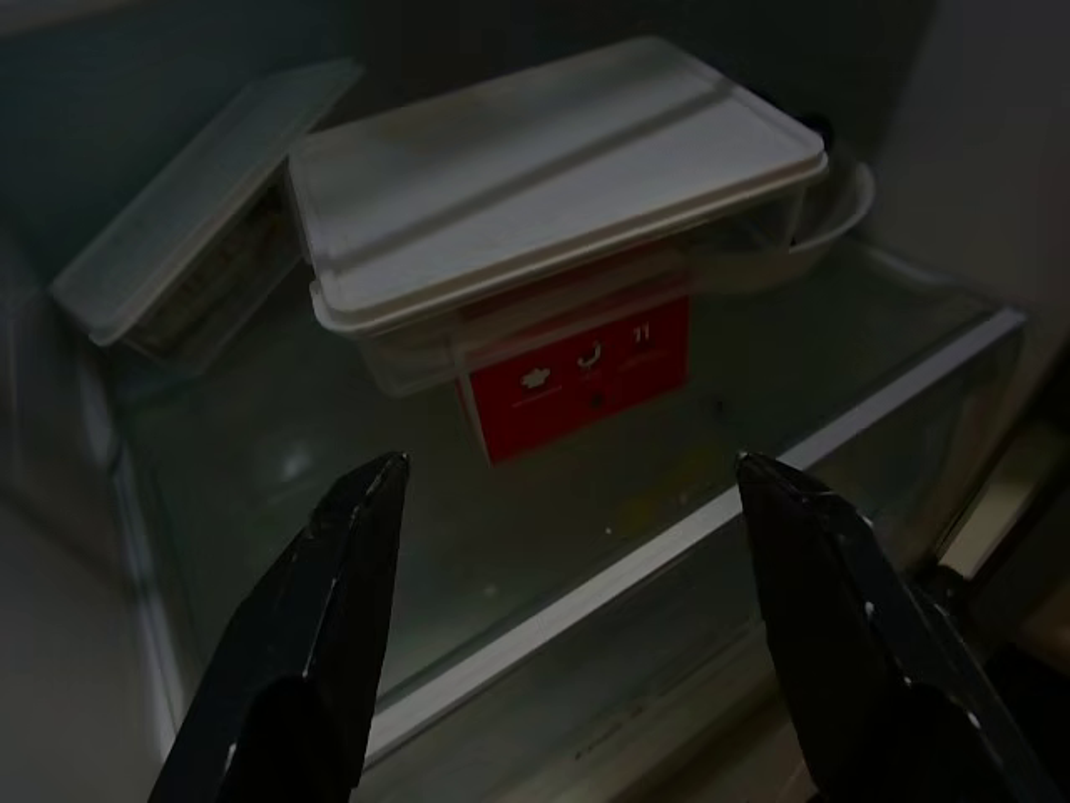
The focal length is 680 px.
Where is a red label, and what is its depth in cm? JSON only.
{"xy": [585, 377], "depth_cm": 31.3}
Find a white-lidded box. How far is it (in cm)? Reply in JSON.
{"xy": [447, 201], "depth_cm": 27.0}
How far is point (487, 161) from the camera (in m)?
0.29
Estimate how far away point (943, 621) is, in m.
0.07
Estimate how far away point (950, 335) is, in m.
0.38
